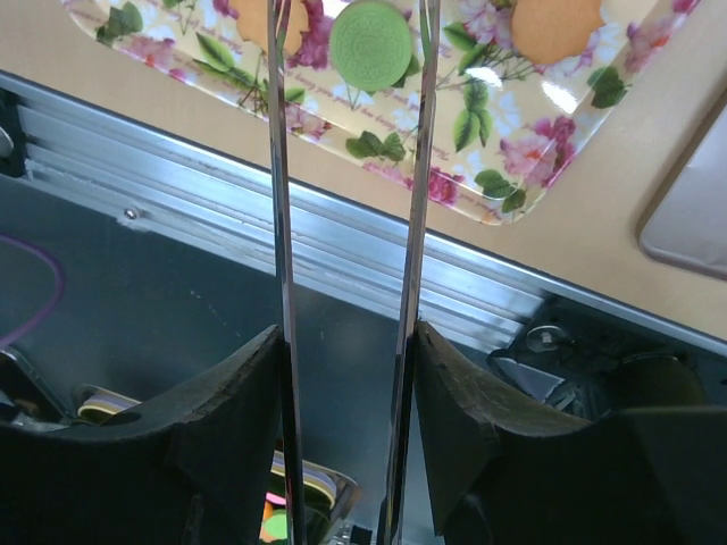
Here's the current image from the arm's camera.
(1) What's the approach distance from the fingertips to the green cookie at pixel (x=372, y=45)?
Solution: I'd say 15.9 centimeters.
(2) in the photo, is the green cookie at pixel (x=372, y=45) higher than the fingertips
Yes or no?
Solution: Yes.
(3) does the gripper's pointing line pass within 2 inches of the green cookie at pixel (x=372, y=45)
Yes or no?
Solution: yes
